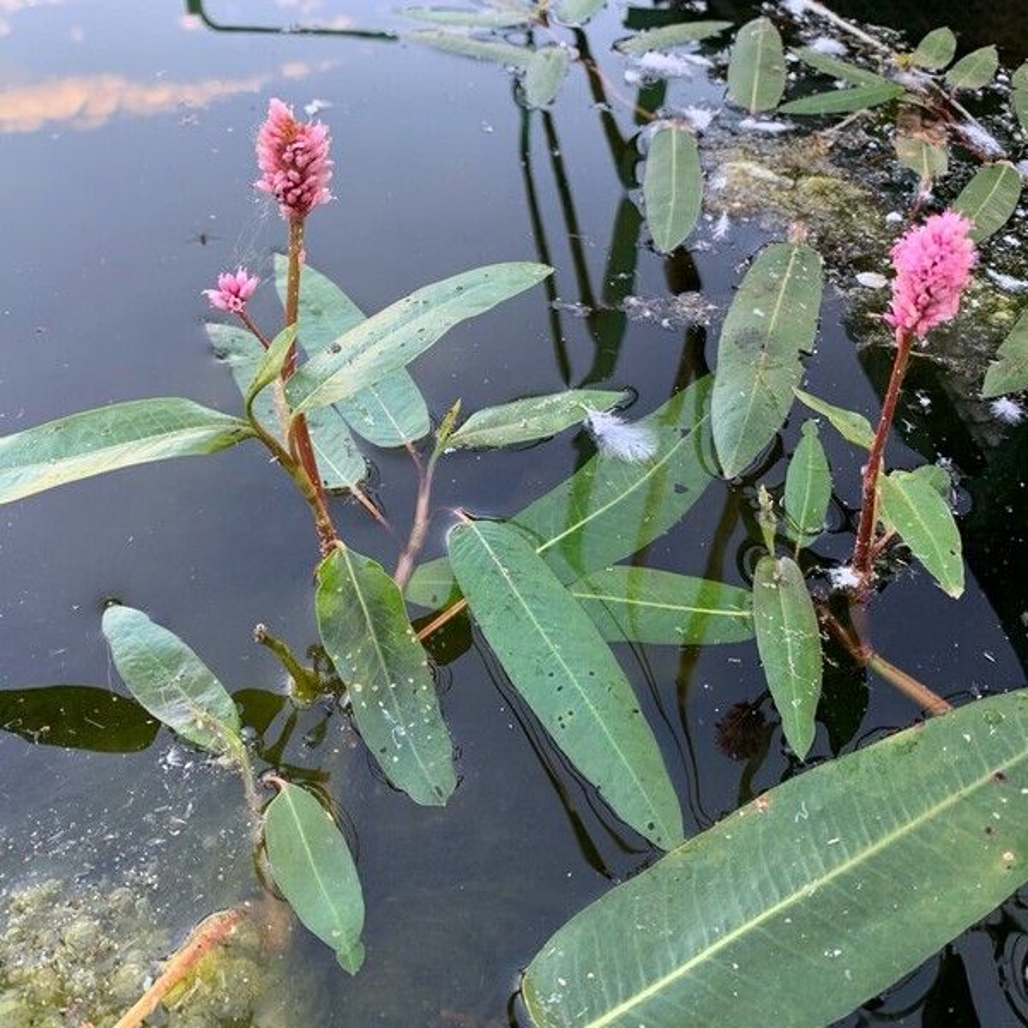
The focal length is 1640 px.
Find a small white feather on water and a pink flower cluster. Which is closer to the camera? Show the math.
Small white feather on water: at (621, 437), depth ≈ 47.5 cm
Pink flower cluster: at (931, 273), depth ≈ 37.6 cm
Depths: 37.6 < 47.5
Closer: pink flower cluster
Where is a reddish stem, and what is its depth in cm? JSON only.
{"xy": [876, 470], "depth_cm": 41.5}
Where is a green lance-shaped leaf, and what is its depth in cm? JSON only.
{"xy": [564, 675], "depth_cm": 40.0}
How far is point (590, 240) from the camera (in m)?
0.573
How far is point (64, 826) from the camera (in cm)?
40.2
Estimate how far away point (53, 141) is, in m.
0.617
